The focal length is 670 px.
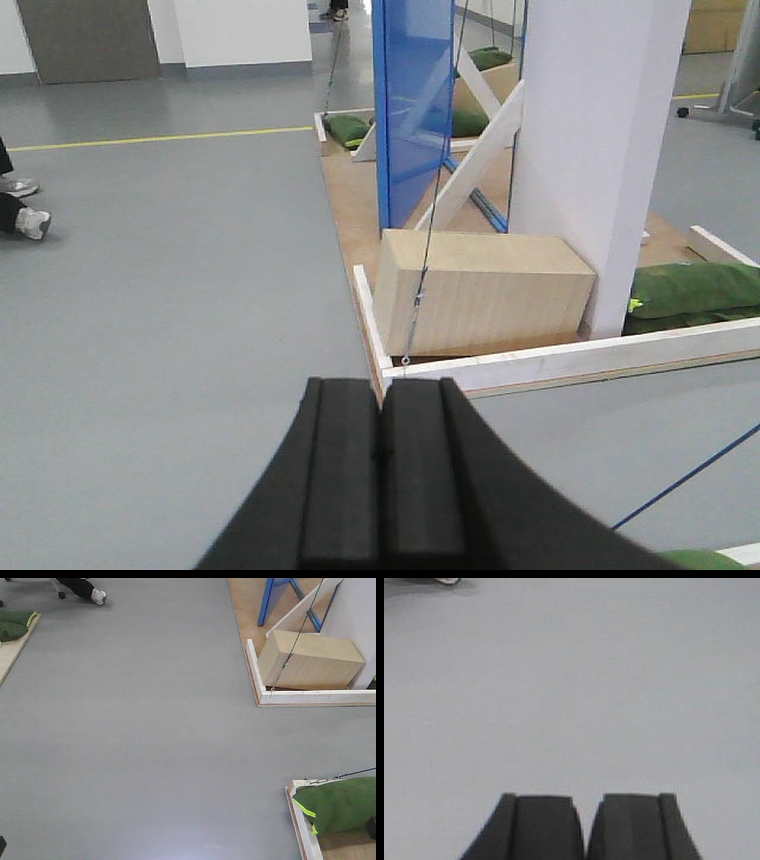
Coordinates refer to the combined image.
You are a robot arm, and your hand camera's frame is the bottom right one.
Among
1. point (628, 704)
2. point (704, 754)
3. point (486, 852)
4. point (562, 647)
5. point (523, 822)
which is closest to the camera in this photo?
point (486, 852)

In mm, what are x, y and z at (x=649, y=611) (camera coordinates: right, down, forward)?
(240, -331, 2063)

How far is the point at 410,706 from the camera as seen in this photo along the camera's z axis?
1.730m

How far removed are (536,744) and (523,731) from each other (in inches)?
2.22

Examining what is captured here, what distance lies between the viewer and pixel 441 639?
2.004 metres

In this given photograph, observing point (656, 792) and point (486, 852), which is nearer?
point (486, 852)

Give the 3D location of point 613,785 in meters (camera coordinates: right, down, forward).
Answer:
(0.085, 0.137, 1.409)

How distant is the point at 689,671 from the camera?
177.7 cm

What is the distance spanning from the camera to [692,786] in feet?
4.641

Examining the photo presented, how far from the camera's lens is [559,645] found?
1929mm

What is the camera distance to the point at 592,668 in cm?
181.9

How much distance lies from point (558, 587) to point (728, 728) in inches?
36.32

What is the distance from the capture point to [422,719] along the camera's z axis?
1675 mm

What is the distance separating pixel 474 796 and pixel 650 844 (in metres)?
1.332

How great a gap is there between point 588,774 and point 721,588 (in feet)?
3.268

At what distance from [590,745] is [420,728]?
0.423m

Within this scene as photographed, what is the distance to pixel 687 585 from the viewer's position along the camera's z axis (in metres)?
2.204

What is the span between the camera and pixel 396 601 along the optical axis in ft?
7.313

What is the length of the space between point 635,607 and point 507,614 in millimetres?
401

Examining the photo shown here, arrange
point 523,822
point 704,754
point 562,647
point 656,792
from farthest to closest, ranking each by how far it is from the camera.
1. point 562,647
2. point 704,754
3. point 656,792
4. point 523,822

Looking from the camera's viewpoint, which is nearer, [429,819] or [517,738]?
[429,819]

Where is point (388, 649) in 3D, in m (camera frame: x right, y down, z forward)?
(-0.531, -0.201, 1.969)

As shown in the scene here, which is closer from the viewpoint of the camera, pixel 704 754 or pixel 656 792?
pixel 656 792
